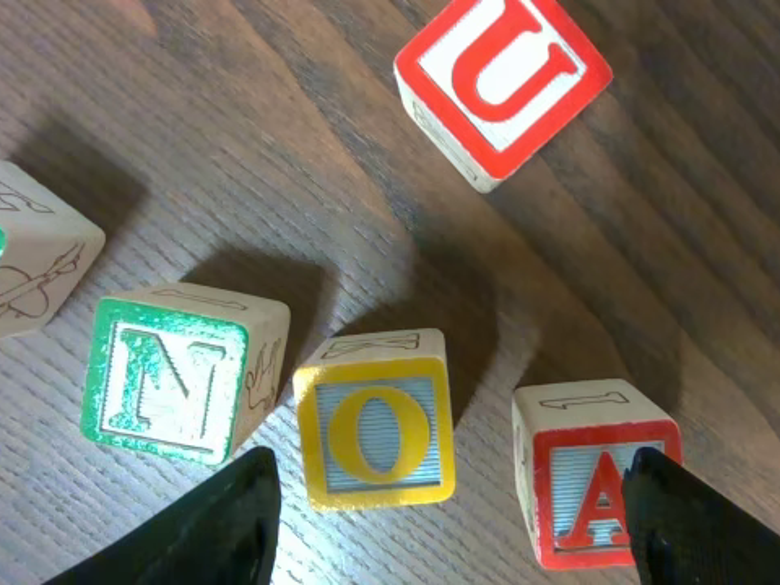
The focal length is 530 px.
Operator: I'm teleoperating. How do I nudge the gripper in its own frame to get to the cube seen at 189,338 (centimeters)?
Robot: Left 4.8 centimeters / up 2.0 centimeters / forward 1.5 centimeters.
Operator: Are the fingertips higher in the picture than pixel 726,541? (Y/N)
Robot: Y.
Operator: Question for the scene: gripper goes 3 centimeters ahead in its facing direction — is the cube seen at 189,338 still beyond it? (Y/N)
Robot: N.
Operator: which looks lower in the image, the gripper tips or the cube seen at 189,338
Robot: The gripper tips.
